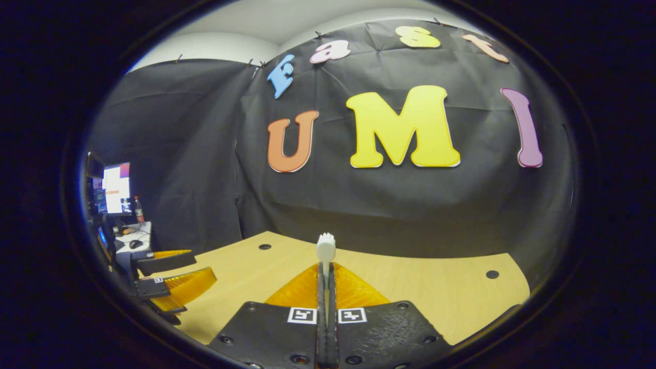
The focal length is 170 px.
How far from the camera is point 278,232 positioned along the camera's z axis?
804 millimetres

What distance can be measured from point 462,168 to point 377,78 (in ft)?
1.636

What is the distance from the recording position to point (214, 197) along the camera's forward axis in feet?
2.885

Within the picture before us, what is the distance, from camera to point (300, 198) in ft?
2.330

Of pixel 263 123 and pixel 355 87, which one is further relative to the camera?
pixel 263 123

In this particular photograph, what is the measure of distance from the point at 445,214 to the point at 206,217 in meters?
1.206

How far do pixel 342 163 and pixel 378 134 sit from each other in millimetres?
181

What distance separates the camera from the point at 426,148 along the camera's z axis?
44.8 cm

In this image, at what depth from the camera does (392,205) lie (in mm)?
506

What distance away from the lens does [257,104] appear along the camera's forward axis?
93.3 centimetres

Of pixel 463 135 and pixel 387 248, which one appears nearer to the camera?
pixel 463 135

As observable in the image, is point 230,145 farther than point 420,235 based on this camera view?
Yes

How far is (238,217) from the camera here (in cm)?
100.9

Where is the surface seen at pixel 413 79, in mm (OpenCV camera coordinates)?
(318, -454, 439)

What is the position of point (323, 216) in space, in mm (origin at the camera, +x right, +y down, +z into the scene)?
(-19, 143, 641)

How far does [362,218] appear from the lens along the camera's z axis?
0.558 m

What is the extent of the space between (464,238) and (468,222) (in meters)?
0.061

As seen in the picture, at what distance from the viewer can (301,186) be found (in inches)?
28.14

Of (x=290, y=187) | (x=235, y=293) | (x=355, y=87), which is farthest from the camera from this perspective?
(x=290, y=187)

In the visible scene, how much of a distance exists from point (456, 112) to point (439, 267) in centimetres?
56.9

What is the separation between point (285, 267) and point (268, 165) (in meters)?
0.601

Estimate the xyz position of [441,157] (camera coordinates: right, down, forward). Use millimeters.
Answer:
(348, -98, 420)

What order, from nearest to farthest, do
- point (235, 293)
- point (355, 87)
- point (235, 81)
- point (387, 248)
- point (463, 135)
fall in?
1. point (235, 293)
2. point (463, 135)
3. point (387, 248)
4. point (355, 87)
5. point (235, 81)
